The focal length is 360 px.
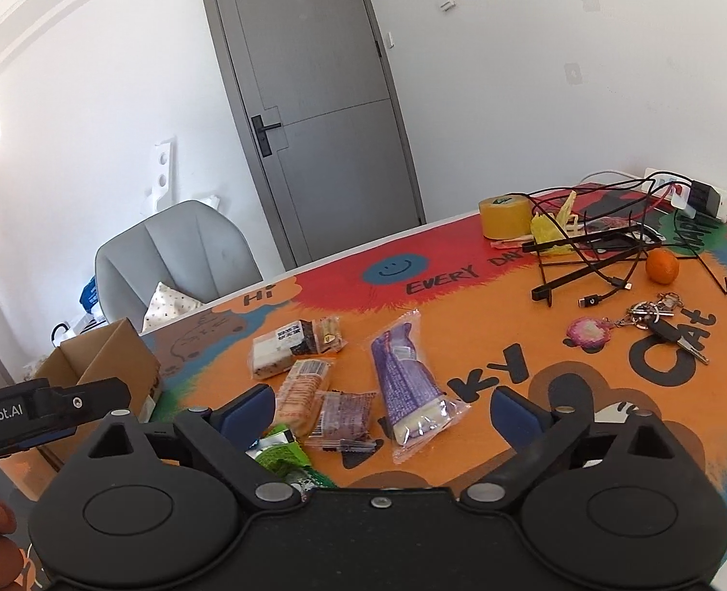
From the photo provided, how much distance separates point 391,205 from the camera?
80.47 inches

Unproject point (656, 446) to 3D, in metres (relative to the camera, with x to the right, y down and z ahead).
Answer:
(0.070, 0.037, 0.060)

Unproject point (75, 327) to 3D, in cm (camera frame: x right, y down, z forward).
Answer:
(-171.7, 17.9, 162.7)

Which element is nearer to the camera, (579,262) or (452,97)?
(579,262)

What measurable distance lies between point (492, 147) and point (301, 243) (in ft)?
3.989

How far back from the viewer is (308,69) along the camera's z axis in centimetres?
162.1

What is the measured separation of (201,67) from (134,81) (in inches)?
15.57

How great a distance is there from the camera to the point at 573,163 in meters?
0.755

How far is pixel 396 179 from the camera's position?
198.6cm

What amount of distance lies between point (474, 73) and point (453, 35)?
7.10 inches

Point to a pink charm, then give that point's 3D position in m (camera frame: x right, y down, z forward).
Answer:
(590, 332), at (0.203, 0.033, 0.276)

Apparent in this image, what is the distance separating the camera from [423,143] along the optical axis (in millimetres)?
1689

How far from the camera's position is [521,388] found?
0.254 meters

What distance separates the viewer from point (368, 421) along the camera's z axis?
0.255 metres

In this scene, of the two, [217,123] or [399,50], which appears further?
[217,123]

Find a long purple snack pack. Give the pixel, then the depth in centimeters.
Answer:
(407, 384), 25.3 centimeters

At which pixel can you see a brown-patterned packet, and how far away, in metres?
(344, 415), 0.253 metres

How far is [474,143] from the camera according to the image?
121.8 centimetres

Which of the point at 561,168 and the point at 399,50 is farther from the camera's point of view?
the point at 399,50

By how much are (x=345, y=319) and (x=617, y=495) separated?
1.254 ft
